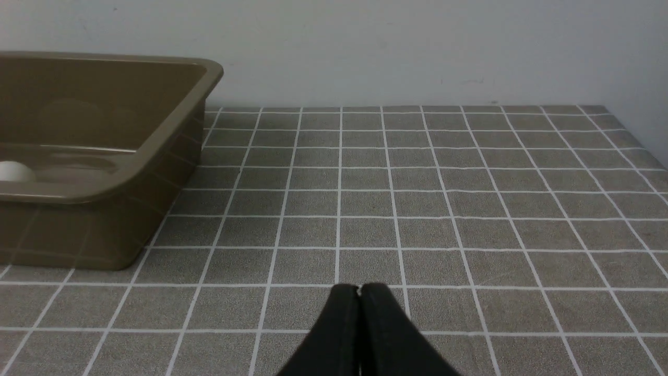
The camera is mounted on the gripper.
- the spot at pixel column 221, row 176 vs the spot at pixel column 551, row 251 depth delta: 3 inches
- the spot at pixel column 221, row 185 depth estimate: 17 inches
- the box located at column 105, row 209 observed depth: 12 inches
- 3D dist the box located at column 105, row 209 to the spot at pixel column 59, row 181: 7 inches
- measured depth of the spot at pixel column 230, row 177: 18 inches
- closer to viewer the spot at pixel column 631, row 167 vs the spot at pixel column 346, row 310: The spot at pixel column 346, row 310
